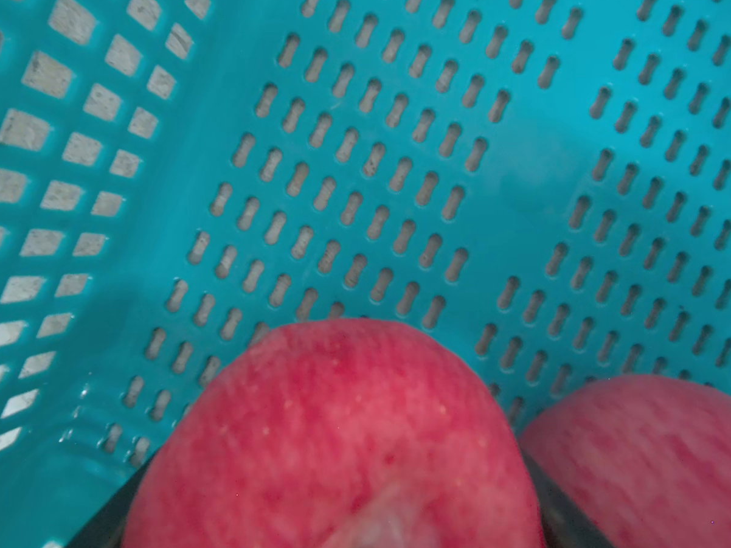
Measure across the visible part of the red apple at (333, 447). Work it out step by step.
True span ≈ 6.0 cm
Edges: (163, 447), (517, 447)
Apparent span = 517 − 163 = 354 px
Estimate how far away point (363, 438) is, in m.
0.063
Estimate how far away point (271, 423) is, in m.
0.063
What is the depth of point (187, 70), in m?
0.118
